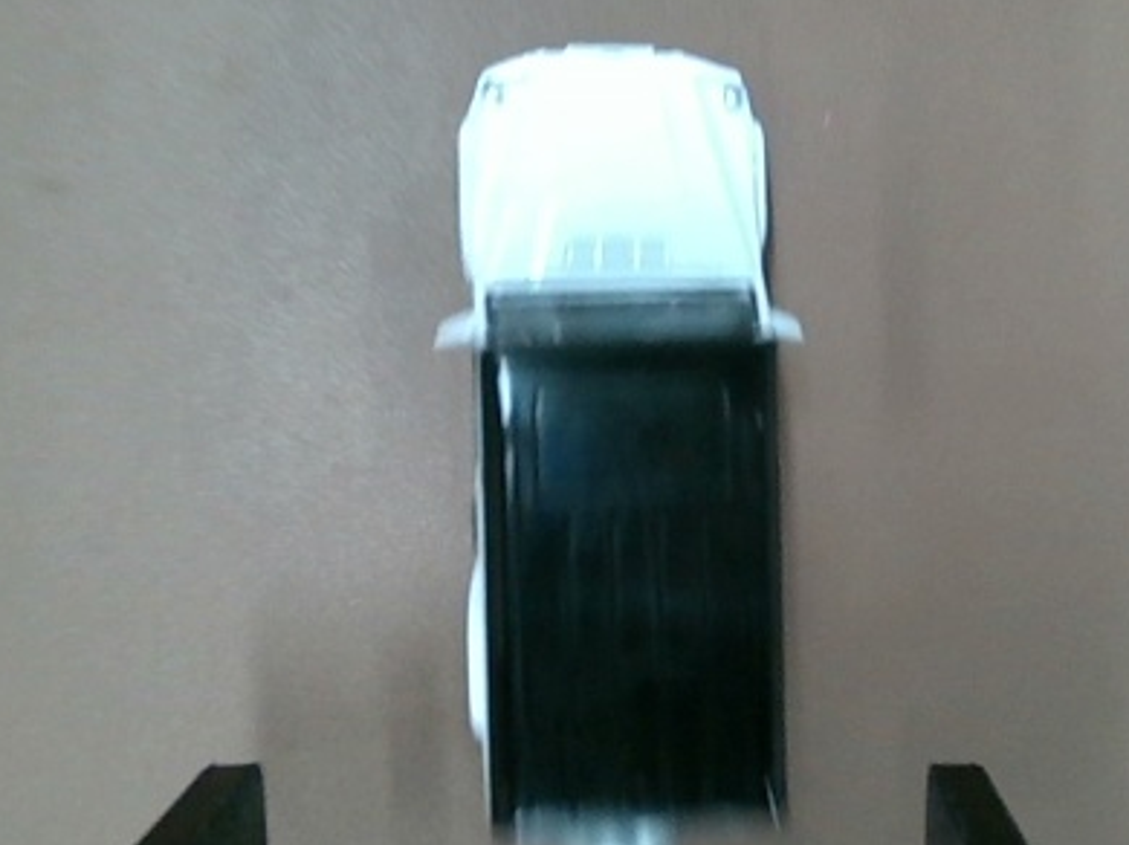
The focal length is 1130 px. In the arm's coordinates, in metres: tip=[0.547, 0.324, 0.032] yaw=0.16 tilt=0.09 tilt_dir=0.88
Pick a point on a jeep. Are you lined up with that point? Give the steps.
Jeep: at (618, 519)
Spot straight below the gripper: (598, 766)
Gap right in the image ~ 0.004 m
Gap up in the image ~ 0.038 m
Image right, in the arm's axes = (cos(yaw), sin(yaw)) = (cos(0.16), sin(0.16)) = (0.987, 0.159)
Image up, in the arm's axes = (-sin(yaw), cos(yaw)) = (-0.159, 0.987)
Move = gap right * image right + gap up * image up = 0.004 * (0.987, 0.159) + 0.038 * (-0.159, 0.987) = (-0.002, 0.038) m
New position = tip + move = (0.547, 0.324) + (-0.002, 0.038) = (0.545, 0.362) m
Distance to move = sqrt((-0.002)**2 + 0.038**2) = 0.038 m
Lined up (within 0.02 m)? 0.038 >= 0.02, so no
